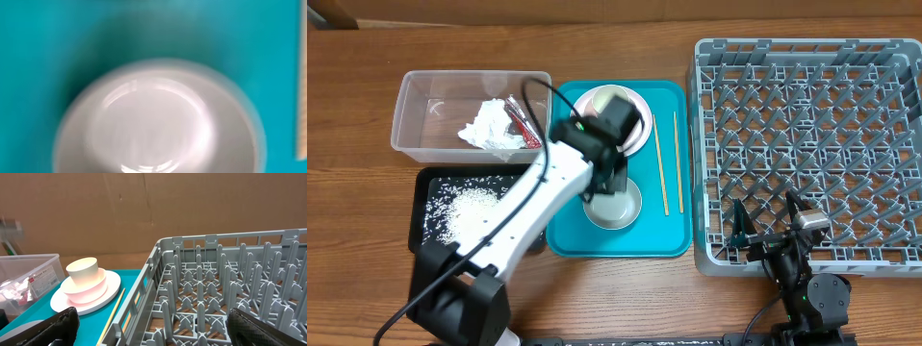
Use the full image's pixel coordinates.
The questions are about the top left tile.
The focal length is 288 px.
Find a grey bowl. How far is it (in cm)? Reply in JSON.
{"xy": [159, 145], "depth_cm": 21.1}
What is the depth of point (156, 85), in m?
0.195
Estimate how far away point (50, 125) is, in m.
0.208
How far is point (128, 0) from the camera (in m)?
0.183
